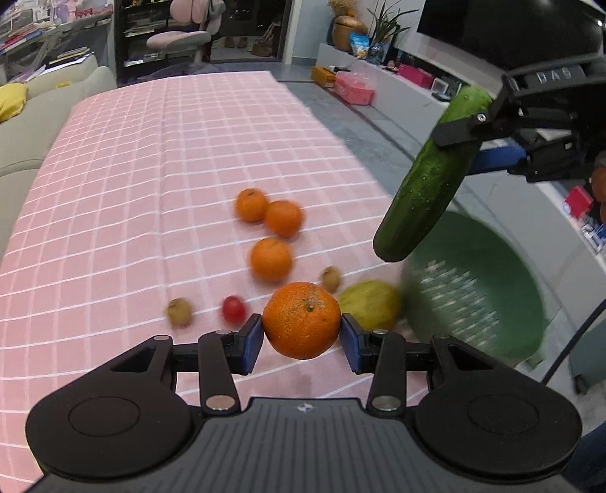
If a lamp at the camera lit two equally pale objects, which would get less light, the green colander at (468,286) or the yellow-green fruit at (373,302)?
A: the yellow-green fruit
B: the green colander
B: the green colander
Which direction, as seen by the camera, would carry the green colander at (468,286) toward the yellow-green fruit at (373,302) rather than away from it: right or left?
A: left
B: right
A: left
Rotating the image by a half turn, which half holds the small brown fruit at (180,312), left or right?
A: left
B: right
B: right
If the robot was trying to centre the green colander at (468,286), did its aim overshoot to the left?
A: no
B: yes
B: yes
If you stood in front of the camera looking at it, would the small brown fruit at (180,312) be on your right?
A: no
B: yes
B: yes
